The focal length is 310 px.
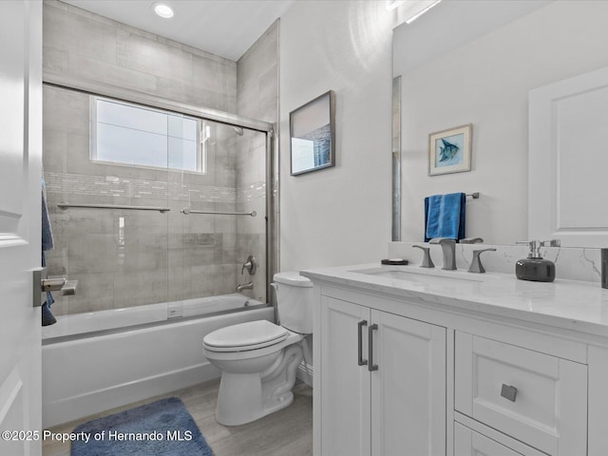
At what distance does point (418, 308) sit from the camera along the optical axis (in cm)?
85

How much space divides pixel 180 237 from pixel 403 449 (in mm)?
2108

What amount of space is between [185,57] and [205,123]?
0.89 metres

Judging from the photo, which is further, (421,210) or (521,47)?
(421,210)

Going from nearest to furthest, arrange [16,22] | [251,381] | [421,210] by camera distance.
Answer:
1. [16,22]
2. [421,210]
3. [251,381]

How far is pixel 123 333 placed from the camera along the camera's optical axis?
189 cm

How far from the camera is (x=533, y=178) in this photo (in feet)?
3.60

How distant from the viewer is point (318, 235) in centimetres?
209

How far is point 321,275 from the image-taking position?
1161mm

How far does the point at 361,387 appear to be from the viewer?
102 centimetres

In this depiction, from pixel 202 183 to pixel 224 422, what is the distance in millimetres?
1699

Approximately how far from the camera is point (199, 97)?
292cm

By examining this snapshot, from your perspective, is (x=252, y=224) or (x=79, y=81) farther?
(x=252, y=224)

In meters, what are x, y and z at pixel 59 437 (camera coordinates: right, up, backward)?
(-1.21, -1.04, -1.55)

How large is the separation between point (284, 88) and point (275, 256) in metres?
1.33

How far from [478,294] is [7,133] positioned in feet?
3.14

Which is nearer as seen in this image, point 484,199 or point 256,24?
point 484,199

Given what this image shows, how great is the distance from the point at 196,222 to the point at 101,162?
82 cm

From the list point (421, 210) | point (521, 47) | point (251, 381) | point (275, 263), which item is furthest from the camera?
point (275, 263)

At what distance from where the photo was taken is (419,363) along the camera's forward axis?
0.84 meters

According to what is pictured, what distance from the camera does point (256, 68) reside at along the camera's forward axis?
9.26 ft

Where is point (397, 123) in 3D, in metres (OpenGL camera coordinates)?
(0.46, 0.52, -1.55)

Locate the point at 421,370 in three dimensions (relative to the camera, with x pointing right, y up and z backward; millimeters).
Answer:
(314, -383, -837)
